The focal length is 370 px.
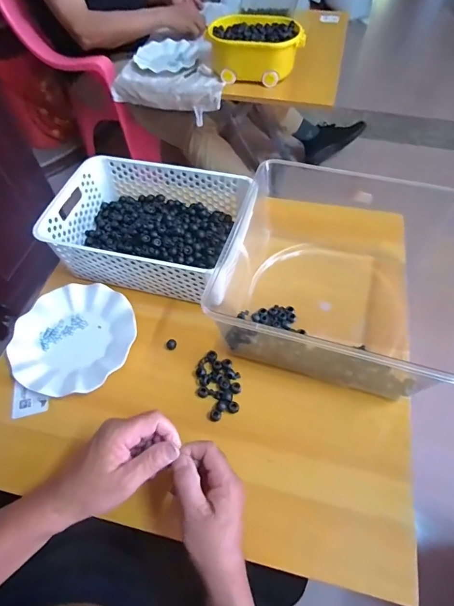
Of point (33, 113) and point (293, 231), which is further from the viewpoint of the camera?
point (33, 113)

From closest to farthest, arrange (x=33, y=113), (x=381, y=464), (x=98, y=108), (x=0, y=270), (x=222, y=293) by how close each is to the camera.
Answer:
(x=381, y=464)
(x=222, y=293)
(x=0, y=270)
(x=98, y=108)
(x=33, y=113)

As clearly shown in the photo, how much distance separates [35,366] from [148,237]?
0.259 m

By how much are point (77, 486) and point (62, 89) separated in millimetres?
1609

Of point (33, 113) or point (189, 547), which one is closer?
point (189, 547)

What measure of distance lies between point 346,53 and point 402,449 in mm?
2590

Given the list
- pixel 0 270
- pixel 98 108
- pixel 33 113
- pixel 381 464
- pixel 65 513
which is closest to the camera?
pixel 65 513

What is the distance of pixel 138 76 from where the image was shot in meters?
1.017

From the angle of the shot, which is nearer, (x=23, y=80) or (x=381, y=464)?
(x=381, y=464)

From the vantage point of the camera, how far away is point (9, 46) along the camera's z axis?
3.995 feet

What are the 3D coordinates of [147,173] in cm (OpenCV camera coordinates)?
(-14.0, -22.6, 64.3)

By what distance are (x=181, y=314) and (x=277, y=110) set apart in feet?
3.758

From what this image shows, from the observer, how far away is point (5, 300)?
1.089 meters

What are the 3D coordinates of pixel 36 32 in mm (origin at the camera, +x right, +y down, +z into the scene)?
(-586, -831, 1127)

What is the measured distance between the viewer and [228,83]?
969 mm

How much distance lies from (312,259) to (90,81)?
1.077 m

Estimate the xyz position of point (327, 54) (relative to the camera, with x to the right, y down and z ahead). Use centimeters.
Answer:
(28.3, -70.2, 103.8)

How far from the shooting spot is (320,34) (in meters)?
1.109

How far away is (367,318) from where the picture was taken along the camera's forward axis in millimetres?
573

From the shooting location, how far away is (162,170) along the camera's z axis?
0.633 m

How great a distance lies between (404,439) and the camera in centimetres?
47.4

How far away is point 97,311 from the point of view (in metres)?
0.590

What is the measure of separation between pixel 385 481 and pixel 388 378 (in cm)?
12.8
